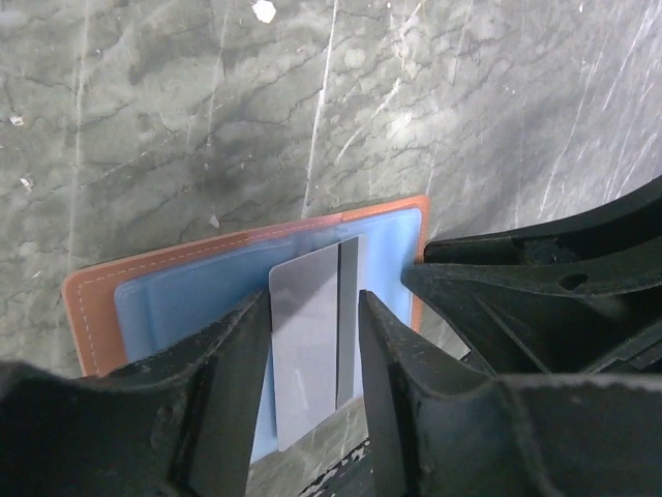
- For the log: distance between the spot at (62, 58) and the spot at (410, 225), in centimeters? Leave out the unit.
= 14.8
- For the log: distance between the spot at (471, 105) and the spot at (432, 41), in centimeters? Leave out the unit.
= 4.4
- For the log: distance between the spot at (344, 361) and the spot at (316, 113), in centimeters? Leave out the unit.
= 11.2
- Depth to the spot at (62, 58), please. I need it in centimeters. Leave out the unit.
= 9.8
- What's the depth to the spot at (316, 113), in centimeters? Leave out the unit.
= 14.9
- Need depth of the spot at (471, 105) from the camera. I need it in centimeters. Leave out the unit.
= 20.5
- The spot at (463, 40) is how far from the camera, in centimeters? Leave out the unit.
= 18.7
